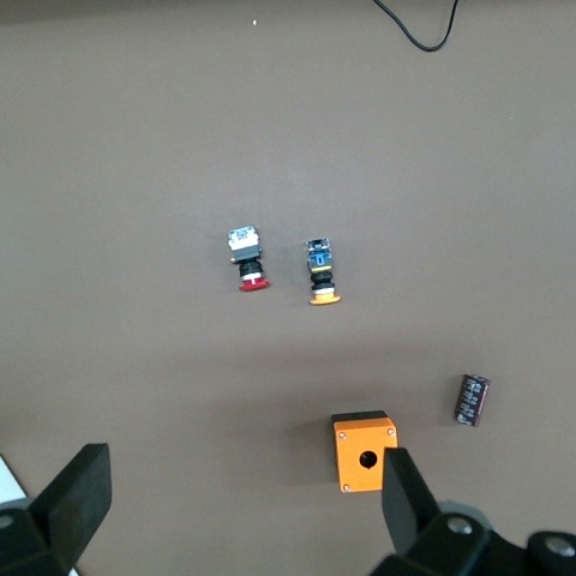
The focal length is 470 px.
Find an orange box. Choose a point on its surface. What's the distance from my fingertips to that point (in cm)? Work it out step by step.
Where the fingertips would meet: at (250, 458), depth ≈ 16.4 cm
Orange box: at (363, 450), depth ≈ 55.9 cm
Forward = object depth − fingertip depth = 55.9 − 16.4 = 39.5 cm
Right of the fingertips ≈ 10.9 cm
Down from the fingertips ≈ 13.4 cm
Total distance = √(forward² + right² + down²) = √(39.5² + 10.9² + 13.4²) = 43.1 cm
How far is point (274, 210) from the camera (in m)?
0.605
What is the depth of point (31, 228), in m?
0.611
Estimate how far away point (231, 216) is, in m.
0.606
